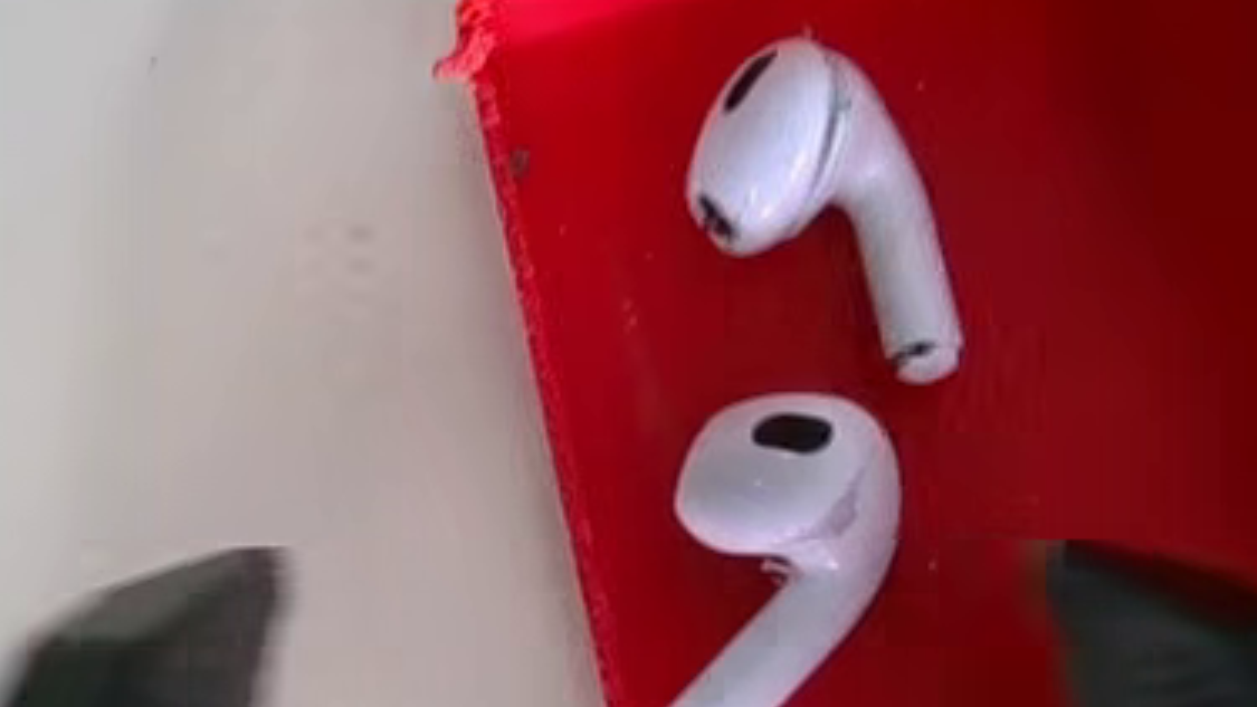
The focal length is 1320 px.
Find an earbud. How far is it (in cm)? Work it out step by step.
Location: (799, 135)
Edges: (714, 103), (948, 272)
Apparent size = sqrt((948 - 714)^2 + (272 - 103)^2) = 289 px
Actual size ≈ 3.1 cm
Distance from the camera = focal length * actual size / apparent size = 1320 * 3.1 / 289 = 14.2 cm
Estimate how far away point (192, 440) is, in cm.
15.5
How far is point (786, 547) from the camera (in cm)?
12.6
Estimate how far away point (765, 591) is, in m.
0.137
